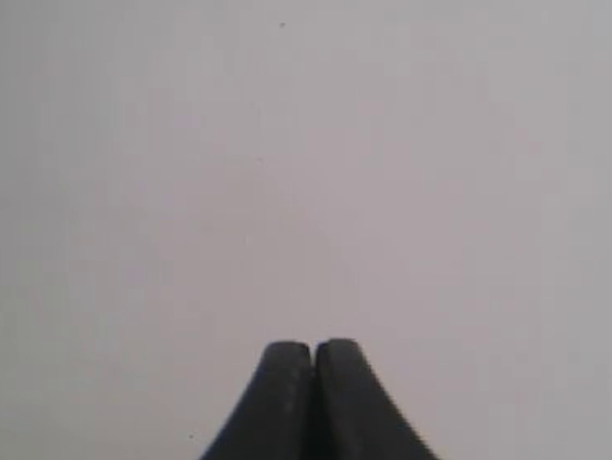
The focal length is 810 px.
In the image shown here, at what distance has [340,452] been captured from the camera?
8.8 cm

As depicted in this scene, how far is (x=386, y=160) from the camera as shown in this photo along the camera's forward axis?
2.117 ft

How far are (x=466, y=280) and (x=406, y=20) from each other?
212mm

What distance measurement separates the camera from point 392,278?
26.24 inches

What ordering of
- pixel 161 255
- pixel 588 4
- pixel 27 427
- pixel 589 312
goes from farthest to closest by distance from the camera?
pixel 27 427, pixel 161 255, pixel 589 312, pixel 588 4

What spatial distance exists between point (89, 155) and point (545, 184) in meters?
0.38

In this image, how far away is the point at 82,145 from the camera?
68.8 centimetres

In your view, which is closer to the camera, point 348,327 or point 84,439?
point 348,327

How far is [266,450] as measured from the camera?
0.09 metres

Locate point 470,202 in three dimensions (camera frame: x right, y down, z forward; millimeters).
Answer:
(130, -22, 642)

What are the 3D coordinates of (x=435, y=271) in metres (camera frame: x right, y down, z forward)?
(0.105, 0.034, 0.659)

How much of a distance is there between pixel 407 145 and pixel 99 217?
0.27m

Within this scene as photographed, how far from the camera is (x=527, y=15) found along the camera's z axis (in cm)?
60.3

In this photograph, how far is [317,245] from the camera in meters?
0.67

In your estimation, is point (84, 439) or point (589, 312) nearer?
point (589, 312)

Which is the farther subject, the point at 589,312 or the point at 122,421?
the point at 122,421

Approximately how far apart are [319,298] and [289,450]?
59.4 centimetres

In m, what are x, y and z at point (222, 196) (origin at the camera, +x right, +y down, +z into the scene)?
(-0.070, -0.028, 0.676)

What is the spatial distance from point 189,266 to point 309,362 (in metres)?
0.59

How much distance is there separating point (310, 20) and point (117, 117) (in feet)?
0.60

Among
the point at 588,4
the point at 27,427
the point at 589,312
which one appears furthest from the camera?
the point at 27,427

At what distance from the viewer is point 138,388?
0.73 metres

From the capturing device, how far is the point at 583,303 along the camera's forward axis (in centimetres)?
64.4
